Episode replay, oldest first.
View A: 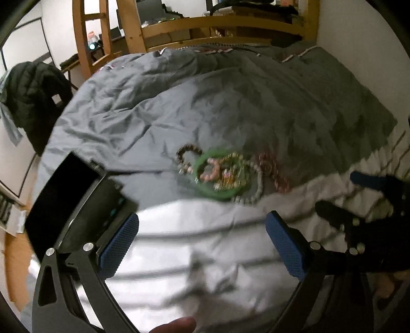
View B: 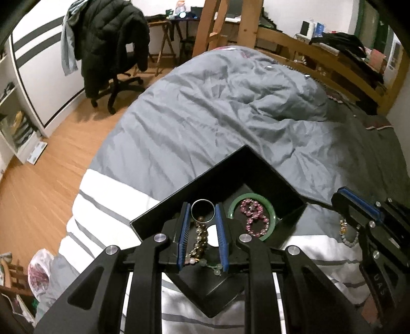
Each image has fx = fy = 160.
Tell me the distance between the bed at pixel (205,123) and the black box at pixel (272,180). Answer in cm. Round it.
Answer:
approx. 16 centimeters
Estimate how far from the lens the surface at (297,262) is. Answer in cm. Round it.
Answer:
approx. 6 centimeters
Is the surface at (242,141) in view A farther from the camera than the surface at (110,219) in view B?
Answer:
yes
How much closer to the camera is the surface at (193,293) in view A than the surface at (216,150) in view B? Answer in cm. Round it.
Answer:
13 centimeters
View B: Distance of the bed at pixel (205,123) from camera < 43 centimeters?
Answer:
yes
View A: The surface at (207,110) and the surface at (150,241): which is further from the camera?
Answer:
the surface at (207,110)
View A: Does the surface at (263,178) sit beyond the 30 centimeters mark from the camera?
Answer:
no
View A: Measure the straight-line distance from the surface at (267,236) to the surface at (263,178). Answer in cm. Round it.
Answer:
approx. 9 centimeters
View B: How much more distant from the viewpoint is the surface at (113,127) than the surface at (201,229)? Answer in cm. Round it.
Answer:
approx. 87 centimeters
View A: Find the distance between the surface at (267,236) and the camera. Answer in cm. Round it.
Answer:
approx. 16 centimeters
